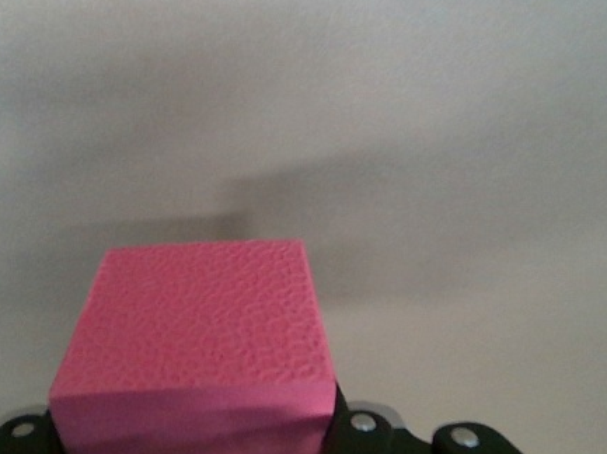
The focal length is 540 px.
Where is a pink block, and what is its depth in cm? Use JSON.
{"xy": [194, 390], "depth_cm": 10.8}
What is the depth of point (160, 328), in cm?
12.5
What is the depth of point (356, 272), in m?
0.220
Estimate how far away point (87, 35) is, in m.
0.189
